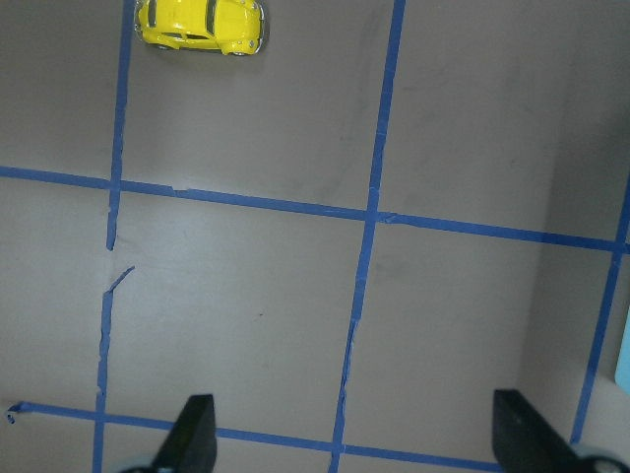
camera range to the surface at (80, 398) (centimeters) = 46.8
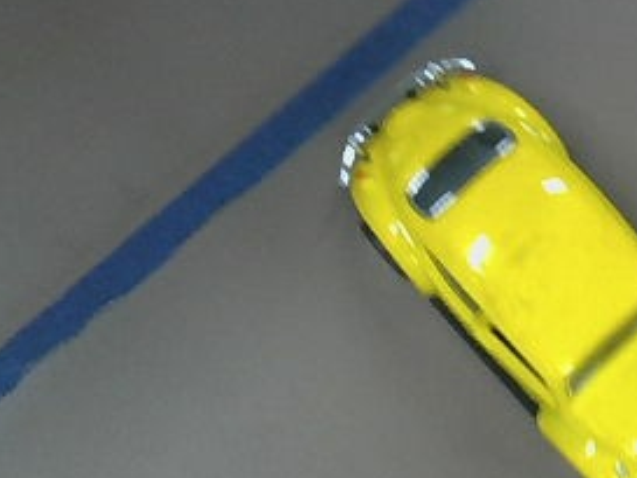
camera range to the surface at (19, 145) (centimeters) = 27.0
